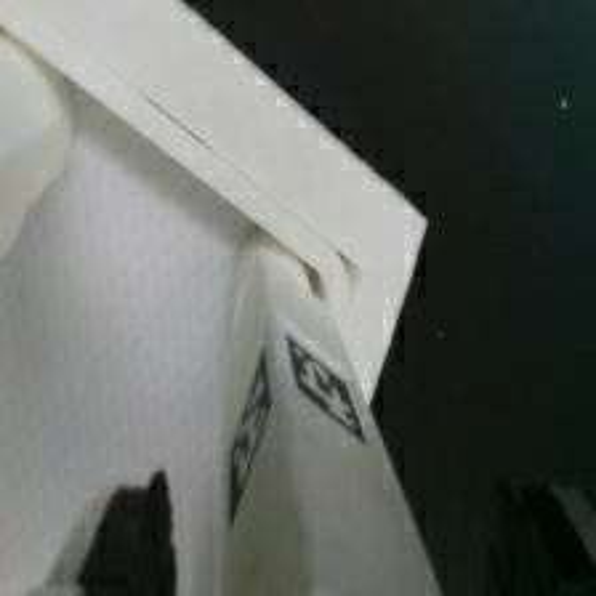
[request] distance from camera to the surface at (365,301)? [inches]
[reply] 6.8 inches
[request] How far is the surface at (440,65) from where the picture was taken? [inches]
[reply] 7.4 inches
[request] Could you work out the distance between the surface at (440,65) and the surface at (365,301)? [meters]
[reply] 0.071 meters
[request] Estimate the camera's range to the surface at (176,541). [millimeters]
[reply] 211 millimeters
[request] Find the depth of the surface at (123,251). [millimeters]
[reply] 178 millimeters
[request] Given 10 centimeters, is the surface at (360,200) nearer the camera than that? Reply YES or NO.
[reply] NO
